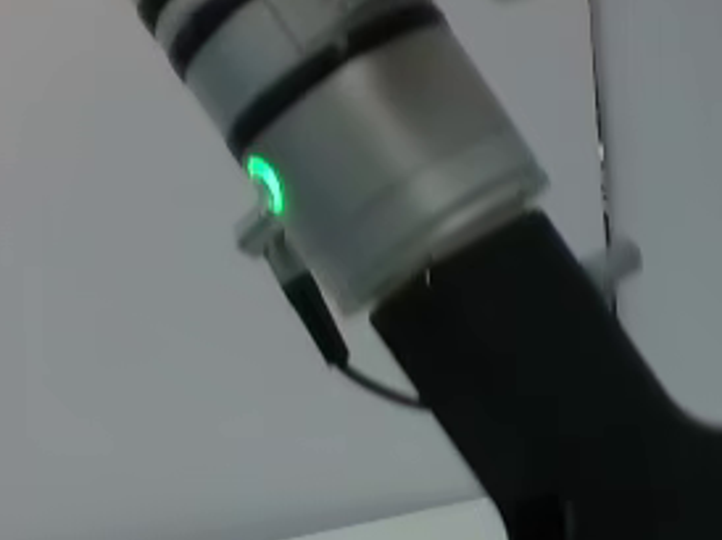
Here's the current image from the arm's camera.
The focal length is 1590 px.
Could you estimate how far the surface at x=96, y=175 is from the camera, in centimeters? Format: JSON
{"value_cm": 86.2}

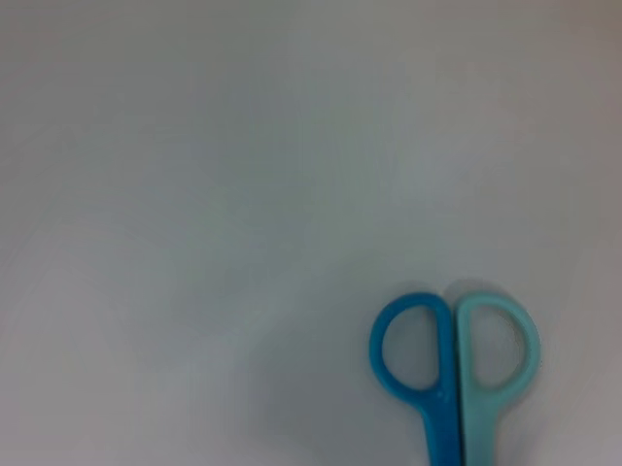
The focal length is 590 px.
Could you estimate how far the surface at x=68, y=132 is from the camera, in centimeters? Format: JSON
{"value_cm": 20.1}

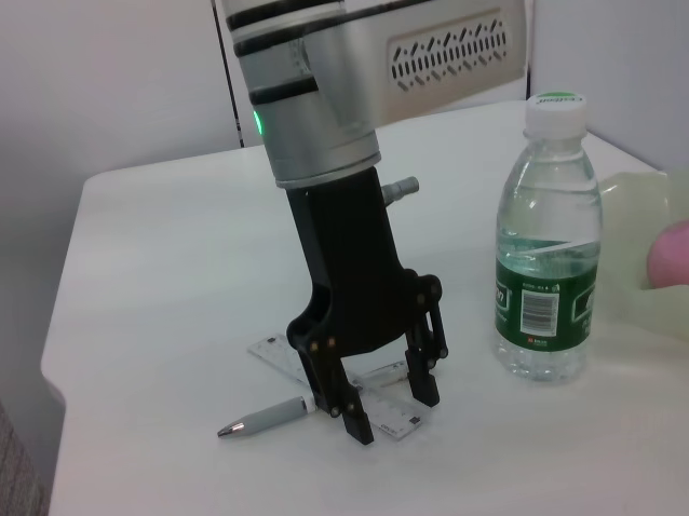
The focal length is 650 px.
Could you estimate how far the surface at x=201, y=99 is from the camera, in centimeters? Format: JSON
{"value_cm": 85.5}

